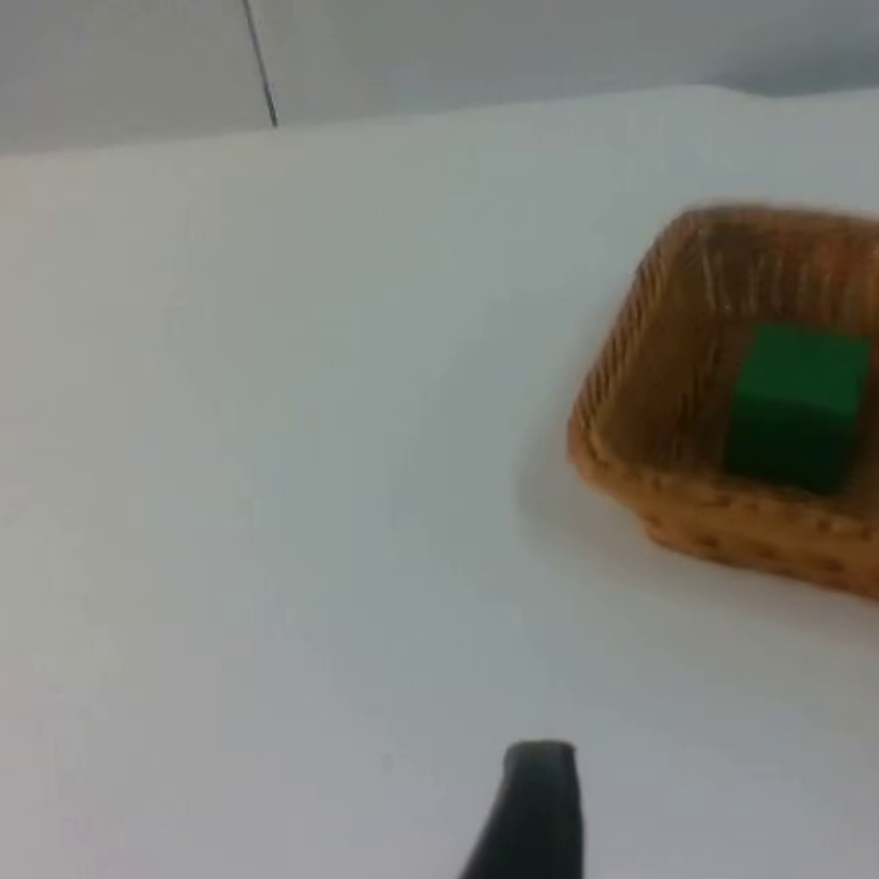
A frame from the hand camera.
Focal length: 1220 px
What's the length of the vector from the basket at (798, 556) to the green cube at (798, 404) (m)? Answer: 0.060
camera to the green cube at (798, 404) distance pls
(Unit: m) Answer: 0.484
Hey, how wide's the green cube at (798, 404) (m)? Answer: 0.047
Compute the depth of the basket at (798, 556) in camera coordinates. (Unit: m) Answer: 0.475
